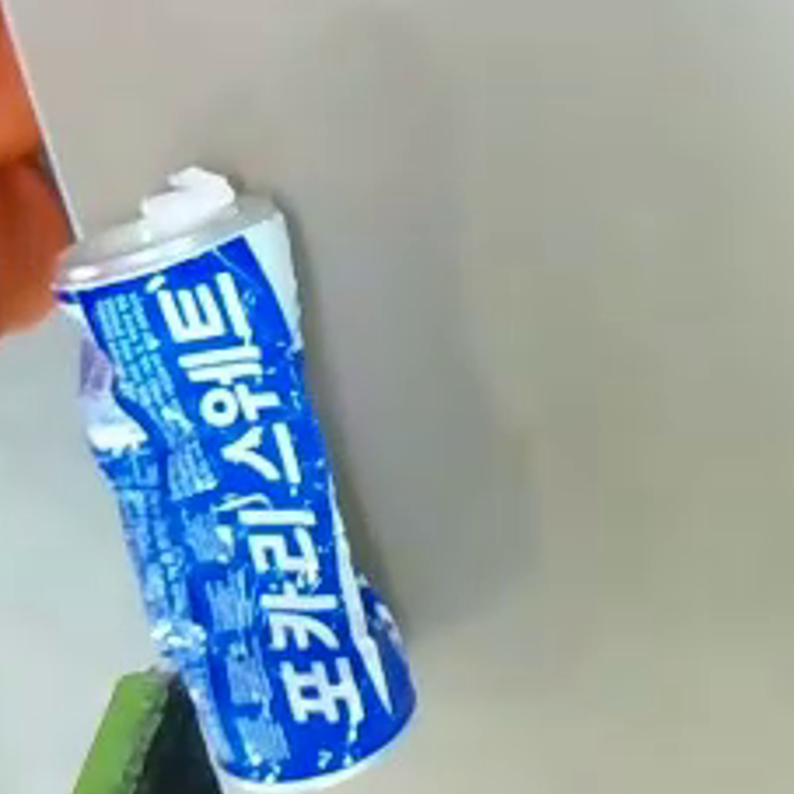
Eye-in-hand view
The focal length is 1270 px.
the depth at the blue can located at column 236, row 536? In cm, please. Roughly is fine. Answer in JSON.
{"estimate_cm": 26}
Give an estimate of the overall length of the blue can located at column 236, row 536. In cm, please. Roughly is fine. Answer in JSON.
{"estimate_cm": 13}
